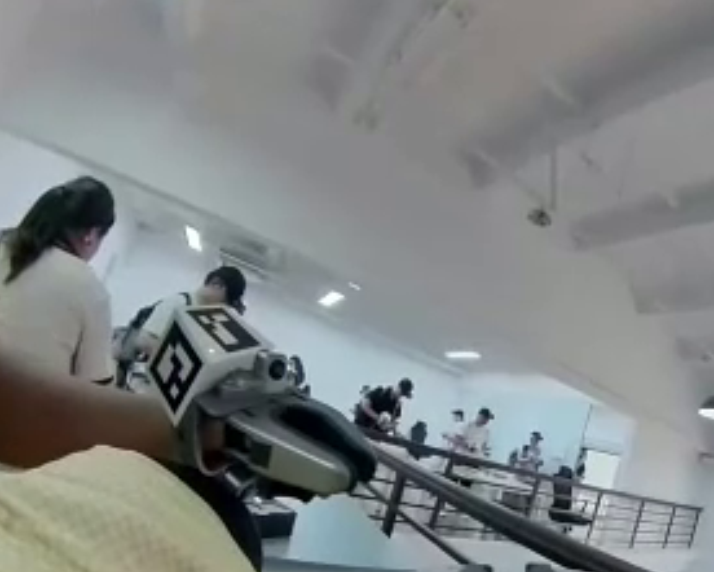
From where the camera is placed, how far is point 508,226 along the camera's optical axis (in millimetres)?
4001

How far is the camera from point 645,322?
4.21 m

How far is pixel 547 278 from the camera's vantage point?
13.210 feet

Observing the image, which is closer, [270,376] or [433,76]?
[270,376]

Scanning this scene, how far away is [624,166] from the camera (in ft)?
9.54

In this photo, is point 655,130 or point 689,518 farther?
point 689,518

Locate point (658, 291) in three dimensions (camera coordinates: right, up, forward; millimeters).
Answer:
(3714, 103, 3966)

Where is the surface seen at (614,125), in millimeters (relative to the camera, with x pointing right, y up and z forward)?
(1870, 1376, 2593)

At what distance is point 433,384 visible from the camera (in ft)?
18.75

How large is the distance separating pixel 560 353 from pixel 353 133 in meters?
3.23

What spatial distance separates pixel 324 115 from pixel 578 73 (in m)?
2.21

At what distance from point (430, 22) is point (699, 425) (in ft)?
22.05

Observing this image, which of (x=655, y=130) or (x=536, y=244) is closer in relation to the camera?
(x=655, y=130)

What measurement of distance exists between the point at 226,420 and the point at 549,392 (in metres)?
5.98

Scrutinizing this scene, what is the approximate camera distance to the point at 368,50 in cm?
291.2

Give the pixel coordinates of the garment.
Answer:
[68,539]

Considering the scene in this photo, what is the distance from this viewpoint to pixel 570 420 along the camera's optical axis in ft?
16.12

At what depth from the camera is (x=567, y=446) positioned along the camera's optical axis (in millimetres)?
4773
